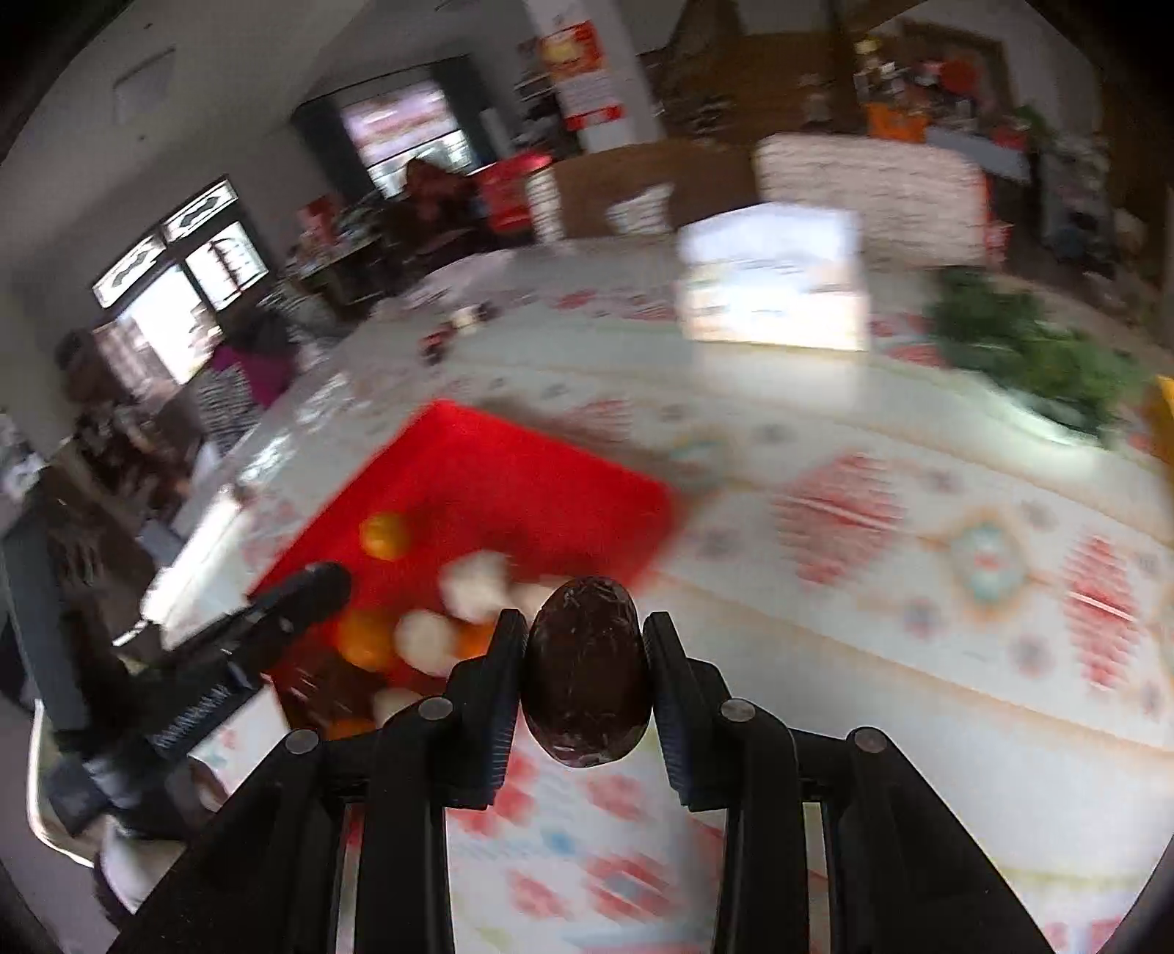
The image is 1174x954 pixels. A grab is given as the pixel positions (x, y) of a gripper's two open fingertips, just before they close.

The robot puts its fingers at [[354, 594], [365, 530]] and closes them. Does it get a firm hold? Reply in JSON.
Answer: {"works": false, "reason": "misses"}

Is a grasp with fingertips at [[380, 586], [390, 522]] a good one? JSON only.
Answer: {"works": true}

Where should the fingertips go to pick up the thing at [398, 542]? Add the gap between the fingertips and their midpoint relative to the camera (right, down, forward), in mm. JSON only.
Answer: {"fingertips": [[368, 558], [431, 537]], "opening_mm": 56, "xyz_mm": [-125, 28, 290]}

